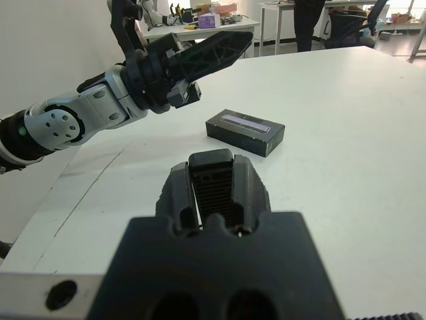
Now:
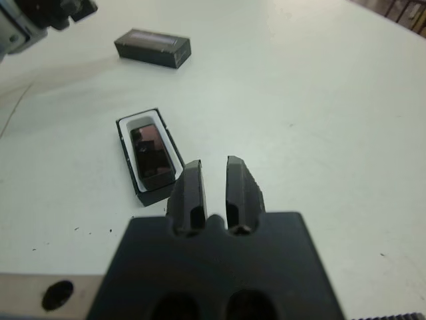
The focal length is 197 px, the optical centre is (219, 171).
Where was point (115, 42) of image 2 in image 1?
[206, 122]
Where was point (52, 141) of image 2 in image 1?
[121, 229]
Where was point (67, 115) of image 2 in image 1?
[145, 196]
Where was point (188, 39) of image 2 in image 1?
[282, 127]
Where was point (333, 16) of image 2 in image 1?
out of view
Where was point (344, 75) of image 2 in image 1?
out of view
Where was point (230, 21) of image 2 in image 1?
[326, 104]
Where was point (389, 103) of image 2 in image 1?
out of view
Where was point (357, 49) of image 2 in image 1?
out of view
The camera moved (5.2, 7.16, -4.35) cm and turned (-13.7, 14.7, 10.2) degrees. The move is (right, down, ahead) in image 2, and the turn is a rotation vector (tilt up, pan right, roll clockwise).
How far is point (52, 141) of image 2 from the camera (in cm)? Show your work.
Same point in image 1: (121, 229)
Lens distortion: small
Corrected for the turn = (121, 229) rotated by (13.7, -14.7, -10.2) degrees = (65, 209)
Disparity in y = 209 - 141 = 68 px
Pixels from centre = 209 - 171 = 38 px
Depth = (focal length * move down - pixels from centre * move ahead) / disparity = (197 * 7.16 - 38 * (-4.35)) / 68 = (1410.52 - (-165.3)) / 68 = 1575.82 / 68 = 23.2 cm
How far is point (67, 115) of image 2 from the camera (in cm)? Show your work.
Same point in image 1: (145, 196)
Lens distortion: small
Corrected for the turn = (145, 196) rotated by (13.7, -14.7, -10.2) degrees = (83, 168)
Disparity in y = 168 - 115 = 53 px
Pixels from centre = 168 - 171 = -3 px
Depth = (focal length * move down - pixels from centre * move ahead) / disparity = (197 * 7.16 - (-3) * (-4.35)) / 53 = (1410.52 - 13.05) / 53 = 1397.47 / 53 = 26.4 cm
